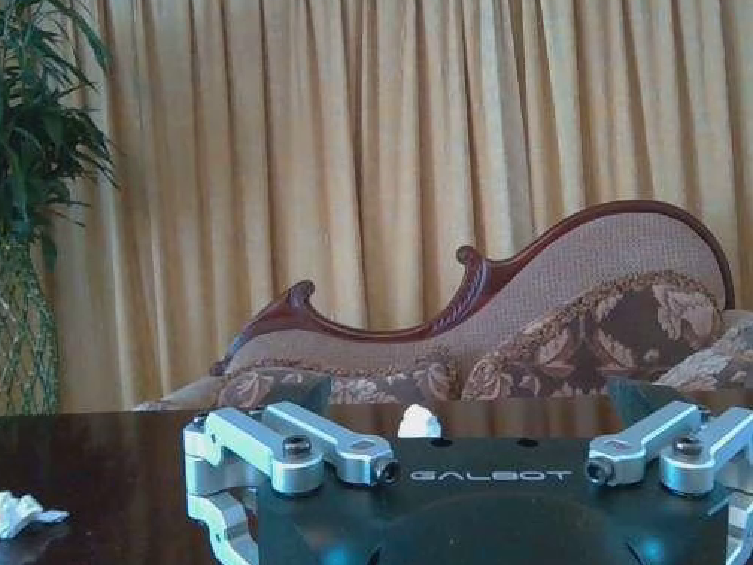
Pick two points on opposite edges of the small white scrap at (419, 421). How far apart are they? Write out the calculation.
Actual size: about 3.6 cm
Opposite edges: (401, 421), (439, 421)
Apparent size = 439 - 401 = 38 px
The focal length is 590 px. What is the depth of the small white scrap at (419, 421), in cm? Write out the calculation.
Distance = focal length * actual size / apparent size = 590 * 3.6 / 38 = 55.9 cm
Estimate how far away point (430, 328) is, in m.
1.89
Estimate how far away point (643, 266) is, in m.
1.74
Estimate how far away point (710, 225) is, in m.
2.28
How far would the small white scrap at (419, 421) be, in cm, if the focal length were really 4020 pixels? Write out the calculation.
Distance = focal length * actual size / apparent size = 4020 * 3.6 / 38 = 380.8 cm
